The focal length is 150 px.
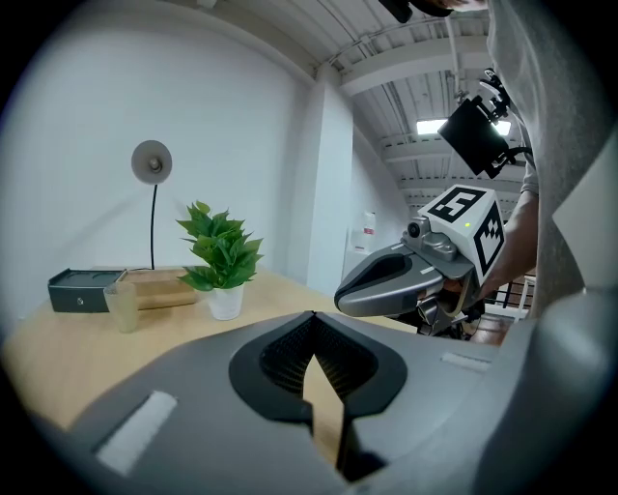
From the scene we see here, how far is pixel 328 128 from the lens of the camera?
1.047 meters

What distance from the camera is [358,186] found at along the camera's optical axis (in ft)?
6.539

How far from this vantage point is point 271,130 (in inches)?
36.06

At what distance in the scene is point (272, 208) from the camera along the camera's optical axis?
103.8cm

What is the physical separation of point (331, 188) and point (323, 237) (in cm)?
41.3

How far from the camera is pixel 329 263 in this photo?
1.230 meters

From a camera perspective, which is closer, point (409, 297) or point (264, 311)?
point (409, 297)

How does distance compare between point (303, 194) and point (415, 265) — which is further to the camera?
point (303, 194)

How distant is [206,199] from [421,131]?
7.249 feet

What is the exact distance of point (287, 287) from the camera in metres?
0.600

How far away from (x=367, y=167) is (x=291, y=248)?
1.955m

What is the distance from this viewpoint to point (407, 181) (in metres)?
3.507

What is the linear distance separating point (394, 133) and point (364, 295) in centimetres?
313.9

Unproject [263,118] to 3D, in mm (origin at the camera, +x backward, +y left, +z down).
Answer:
(-844, 354, -933)

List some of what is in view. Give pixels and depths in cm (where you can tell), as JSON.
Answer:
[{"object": "translucent cup", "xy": [123, 305]}, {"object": "small white pot", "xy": [225, 302], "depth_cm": 30.3}]

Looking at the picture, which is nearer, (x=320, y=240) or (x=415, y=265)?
(x=415, y=265)

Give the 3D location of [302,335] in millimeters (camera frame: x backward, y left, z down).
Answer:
(-90, 6, 62)

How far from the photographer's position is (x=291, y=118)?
3.316 feet
